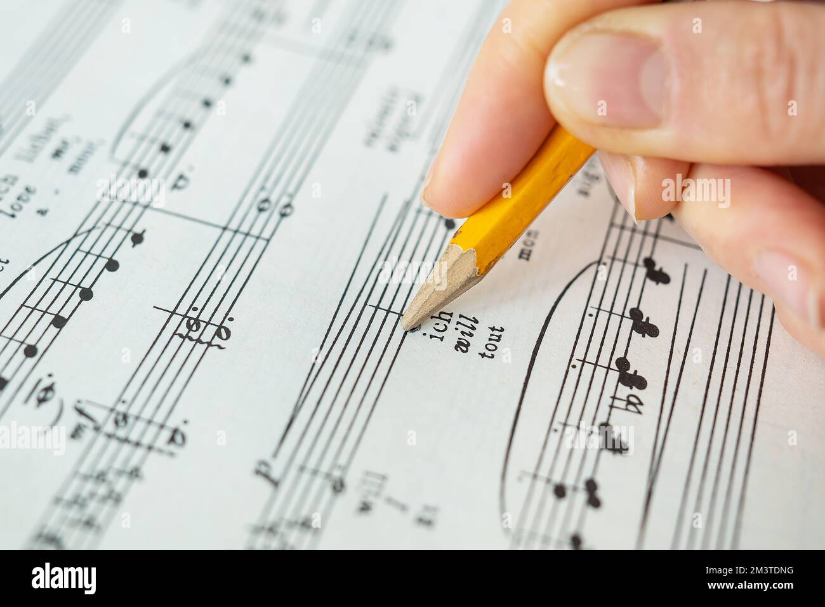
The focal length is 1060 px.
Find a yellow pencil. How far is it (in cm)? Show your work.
Pixel: (498, 225)
Opposite edges: (404, 329), (577, 139)
Span in pixels = sqrt((577 - 404)**2 + (329 - 139)**2) = 257 px
True span ~ 4.4 cm
Distance from the camera = focal length * true span / span in pixels = 1060 * 4.4 / 257 = 18.1 cm
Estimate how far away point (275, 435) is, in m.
0.172
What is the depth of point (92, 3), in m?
0.240
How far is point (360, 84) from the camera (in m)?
0.226
